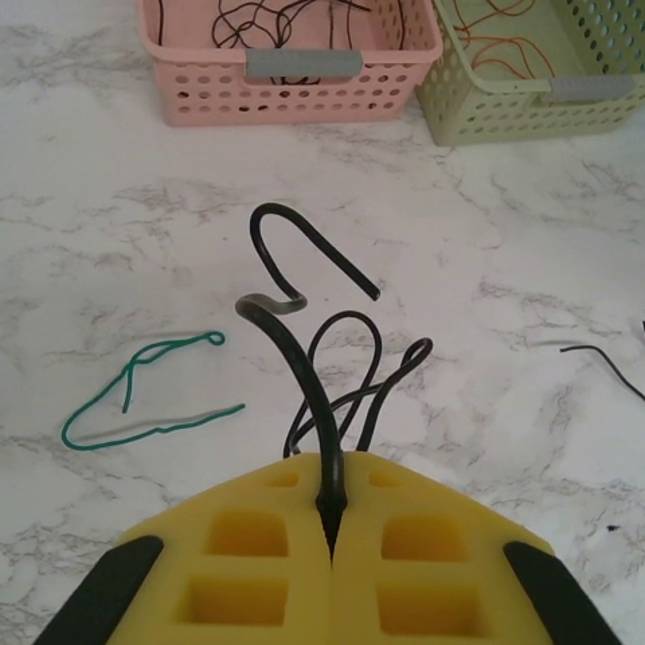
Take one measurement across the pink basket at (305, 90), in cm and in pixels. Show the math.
Physical span ~ 19.4 cm
Opposite edges: (153, 63), (432, 63)
Span in pixels = 432 - 153 = 279 px
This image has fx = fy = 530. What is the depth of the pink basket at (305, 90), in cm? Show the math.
Distance = focal length * physical span / span in pixels = 530 * 19.4 / 279 = 36.9 cm
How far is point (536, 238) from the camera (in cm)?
43.8
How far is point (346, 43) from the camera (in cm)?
46.2
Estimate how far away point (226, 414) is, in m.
0.34
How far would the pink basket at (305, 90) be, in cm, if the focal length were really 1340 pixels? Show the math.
Distance = focal length * physical span / span in pixels = 1340 * 19.4 / 279 = 93.2 cm
